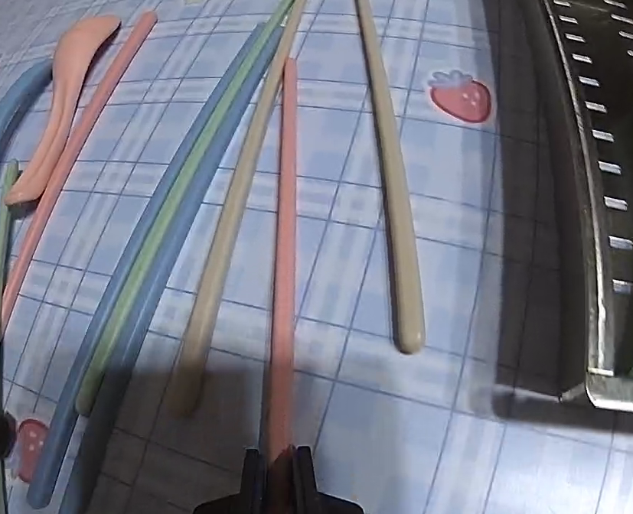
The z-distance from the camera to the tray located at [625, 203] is 14.4 centimetres.
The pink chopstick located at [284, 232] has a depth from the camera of 15.8 centimetres.
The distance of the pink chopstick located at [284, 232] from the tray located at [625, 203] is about 12.4 centimetres.
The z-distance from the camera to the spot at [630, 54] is 17.7 centimetres.
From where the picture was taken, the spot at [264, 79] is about 19.5 centimetres away.
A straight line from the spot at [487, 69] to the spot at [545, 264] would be 9.2 centimetres long.
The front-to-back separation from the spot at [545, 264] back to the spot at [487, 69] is 4.1 centimetres.
